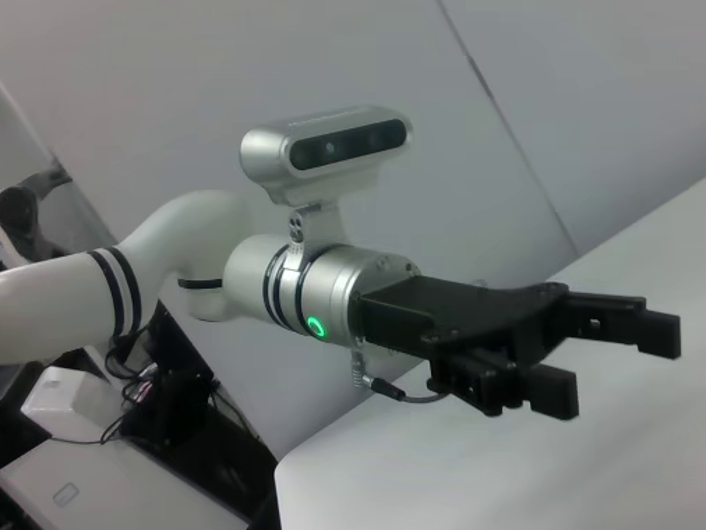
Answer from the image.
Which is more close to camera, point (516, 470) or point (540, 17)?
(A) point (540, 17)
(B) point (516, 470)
B
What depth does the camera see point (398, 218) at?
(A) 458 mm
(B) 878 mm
B
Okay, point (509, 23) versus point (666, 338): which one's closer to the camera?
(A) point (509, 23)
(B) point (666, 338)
B
